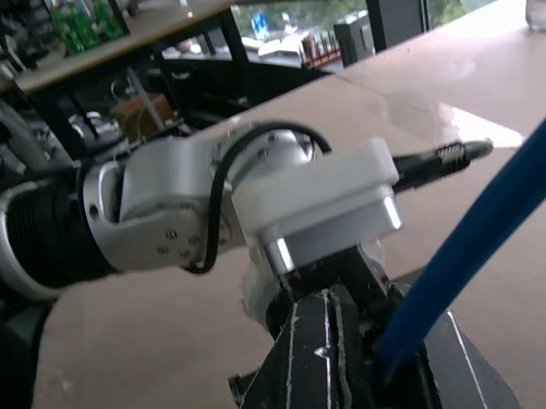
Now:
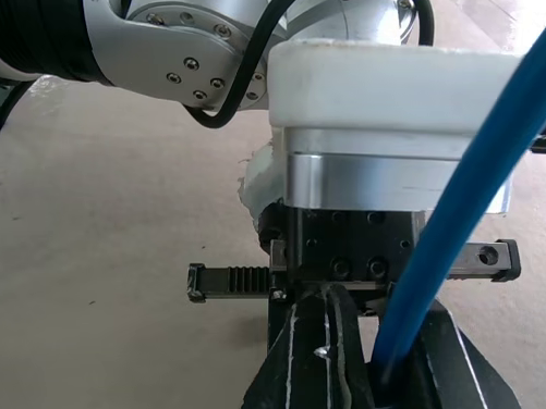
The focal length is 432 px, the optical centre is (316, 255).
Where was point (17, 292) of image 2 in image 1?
out of view
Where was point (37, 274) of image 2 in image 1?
out of view
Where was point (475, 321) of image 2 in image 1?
hidden
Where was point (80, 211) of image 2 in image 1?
[125, 379]
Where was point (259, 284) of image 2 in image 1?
hidden
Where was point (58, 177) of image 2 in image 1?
[99, 358]
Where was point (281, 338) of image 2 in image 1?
on the gripper
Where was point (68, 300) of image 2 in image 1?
out of view
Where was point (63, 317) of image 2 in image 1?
out of view
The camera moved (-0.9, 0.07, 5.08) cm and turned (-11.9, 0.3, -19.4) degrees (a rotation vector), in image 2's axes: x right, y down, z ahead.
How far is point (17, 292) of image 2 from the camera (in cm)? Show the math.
Match in image 1: out of view, so can't triangulate
Depth ≈ 17.8 cm
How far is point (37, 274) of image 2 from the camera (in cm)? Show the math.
Match in image 1: out of view, so can't triangulate
Depth ≈ 18.3 cm
